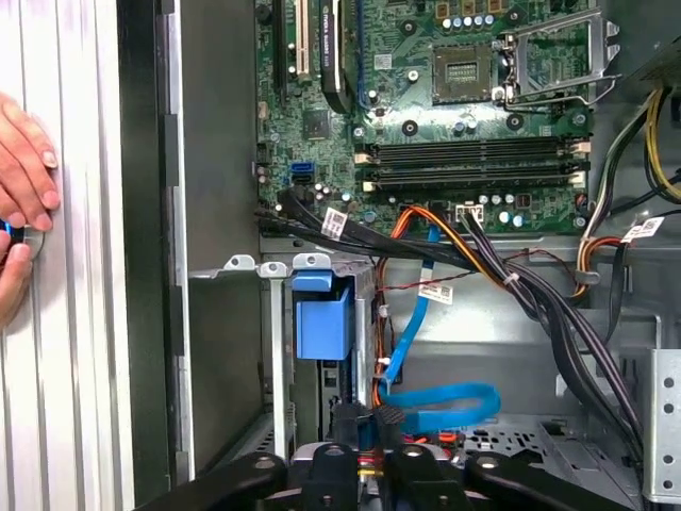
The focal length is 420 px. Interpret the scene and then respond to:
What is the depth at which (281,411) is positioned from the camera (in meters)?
0.20

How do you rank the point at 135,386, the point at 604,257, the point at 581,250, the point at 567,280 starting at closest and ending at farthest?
the point at 135,386, the point at 604,257, the point at 581,250, the point at 567,280

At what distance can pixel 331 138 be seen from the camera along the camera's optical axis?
32.9 centimetres

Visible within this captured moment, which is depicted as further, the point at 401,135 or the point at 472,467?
the point at 401,135

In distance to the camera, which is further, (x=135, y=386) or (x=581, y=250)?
(x=581, y=250)

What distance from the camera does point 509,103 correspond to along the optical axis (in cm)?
30.2

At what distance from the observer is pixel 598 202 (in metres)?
0.29

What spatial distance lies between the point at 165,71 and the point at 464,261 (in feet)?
0.64

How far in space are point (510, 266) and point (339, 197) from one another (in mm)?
135

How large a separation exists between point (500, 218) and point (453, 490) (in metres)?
0.24

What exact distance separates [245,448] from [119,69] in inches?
8.70

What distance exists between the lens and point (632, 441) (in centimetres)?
19.4

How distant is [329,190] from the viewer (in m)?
0.32

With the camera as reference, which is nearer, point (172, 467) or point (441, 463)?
point (441, 463)

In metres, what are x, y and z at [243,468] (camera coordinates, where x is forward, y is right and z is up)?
(0.104, -0.024, -0.051)

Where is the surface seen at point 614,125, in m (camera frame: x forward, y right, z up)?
(0.302, 0.200, 0.099)

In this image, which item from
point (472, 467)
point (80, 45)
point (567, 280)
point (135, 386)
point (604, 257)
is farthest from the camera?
point (80, 45)

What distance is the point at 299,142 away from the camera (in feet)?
1.09

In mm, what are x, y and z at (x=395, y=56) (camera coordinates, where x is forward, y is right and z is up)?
(319, 43, 156)

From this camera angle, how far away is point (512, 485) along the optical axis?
0.10 metres

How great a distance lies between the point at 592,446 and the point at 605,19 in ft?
0.94

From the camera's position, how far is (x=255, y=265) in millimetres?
195

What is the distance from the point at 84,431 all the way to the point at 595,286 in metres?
0.46
